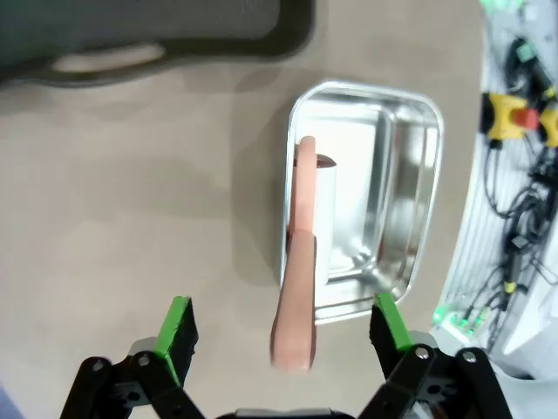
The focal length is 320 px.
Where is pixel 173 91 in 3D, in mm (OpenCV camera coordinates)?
(-77, -90, 211)

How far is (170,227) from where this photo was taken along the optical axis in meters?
0.25

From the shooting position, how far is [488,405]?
0.218ft

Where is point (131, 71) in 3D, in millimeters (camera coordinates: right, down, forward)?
(-90, -87, 166)

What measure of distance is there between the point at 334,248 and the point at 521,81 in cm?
53.4

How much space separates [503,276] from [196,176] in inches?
30.82

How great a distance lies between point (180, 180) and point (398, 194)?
0.19 metres

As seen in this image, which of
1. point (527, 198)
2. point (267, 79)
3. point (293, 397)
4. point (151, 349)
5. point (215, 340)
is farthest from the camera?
point (527, 198)

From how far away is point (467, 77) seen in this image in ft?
0.90

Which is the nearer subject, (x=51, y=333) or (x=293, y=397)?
(x=51, y=333)

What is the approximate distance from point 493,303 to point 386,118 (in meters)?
0.69

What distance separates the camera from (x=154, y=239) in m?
0.25

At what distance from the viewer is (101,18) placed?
172mm

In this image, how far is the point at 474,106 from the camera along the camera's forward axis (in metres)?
0.29

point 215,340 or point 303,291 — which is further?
point 215,340

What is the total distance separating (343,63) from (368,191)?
0.386ft

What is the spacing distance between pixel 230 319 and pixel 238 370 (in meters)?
0.08

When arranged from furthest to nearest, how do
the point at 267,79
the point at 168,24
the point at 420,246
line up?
the point at 420,246
the point at 267,79
the point at 168,24

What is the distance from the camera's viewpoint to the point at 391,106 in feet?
0.81

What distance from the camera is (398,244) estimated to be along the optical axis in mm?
279

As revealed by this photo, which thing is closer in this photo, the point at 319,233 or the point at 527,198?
the point at 319,233

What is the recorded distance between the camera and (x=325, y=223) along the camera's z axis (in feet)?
0.76

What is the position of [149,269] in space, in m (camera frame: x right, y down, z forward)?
(-0.110, 0.047, 0.253)
